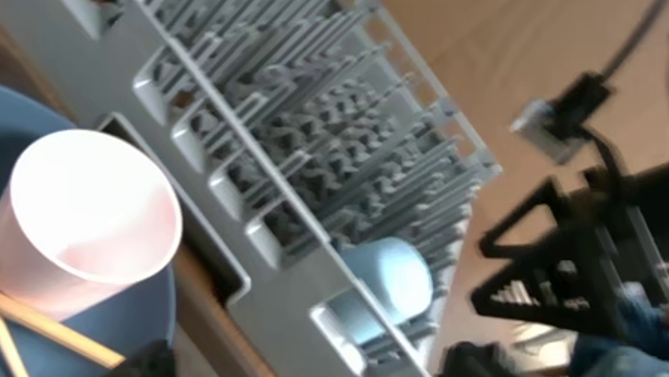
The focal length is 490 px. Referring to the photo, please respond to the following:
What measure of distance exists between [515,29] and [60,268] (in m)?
0.805

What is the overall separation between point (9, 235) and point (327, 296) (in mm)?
185

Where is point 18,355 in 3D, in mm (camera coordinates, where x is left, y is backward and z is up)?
(153, -224, -80)

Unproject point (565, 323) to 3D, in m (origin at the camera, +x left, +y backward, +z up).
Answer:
(-0.128, -0.275, -0.076)

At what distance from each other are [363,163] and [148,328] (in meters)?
0.374

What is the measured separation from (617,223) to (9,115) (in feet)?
1.092

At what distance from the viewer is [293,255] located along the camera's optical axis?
0.315 m

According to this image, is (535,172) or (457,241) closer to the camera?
(457,241)

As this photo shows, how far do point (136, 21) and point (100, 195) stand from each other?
12.1 centimetres

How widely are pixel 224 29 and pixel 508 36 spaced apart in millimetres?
517

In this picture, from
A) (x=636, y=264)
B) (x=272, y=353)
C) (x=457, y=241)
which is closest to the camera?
(x=636, y=264)

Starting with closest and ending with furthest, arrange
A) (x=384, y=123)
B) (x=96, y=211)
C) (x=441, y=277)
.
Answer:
1. (x=96, y=211)
2. (x=441, y=277)
3. (x=384, y=123)

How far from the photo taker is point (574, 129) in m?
0.292

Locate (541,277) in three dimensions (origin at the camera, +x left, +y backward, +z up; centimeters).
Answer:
(-11.7, -28.0, -5.1)

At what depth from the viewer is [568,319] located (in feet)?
0.899

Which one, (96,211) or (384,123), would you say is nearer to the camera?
(96,211)

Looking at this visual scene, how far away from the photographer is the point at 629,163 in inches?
32.34

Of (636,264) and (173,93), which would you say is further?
(173,93)

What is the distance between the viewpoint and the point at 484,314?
298 mm

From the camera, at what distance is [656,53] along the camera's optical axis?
764 mm

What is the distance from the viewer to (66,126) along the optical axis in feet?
0.863

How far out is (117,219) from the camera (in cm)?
23.5

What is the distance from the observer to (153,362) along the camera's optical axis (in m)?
0.082
